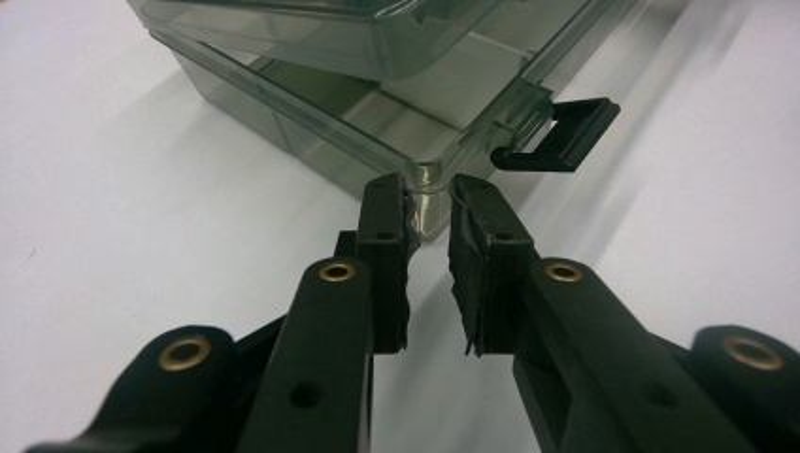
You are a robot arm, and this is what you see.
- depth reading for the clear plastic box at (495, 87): 12.9cm.
